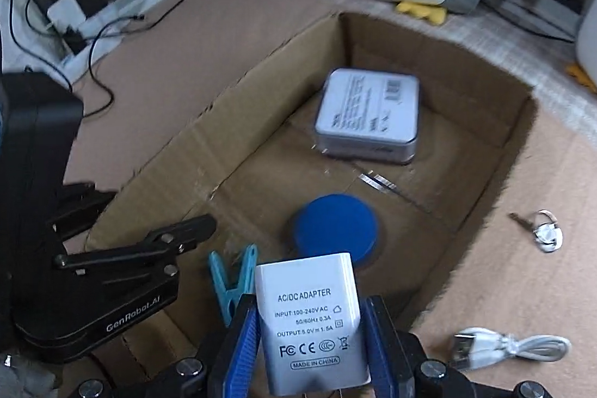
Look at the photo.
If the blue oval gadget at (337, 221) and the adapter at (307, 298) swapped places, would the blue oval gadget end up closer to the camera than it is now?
yes

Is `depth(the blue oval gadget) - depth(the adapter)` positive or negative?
positive

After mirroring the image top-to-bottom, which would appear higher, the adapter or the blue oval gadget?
the adapter

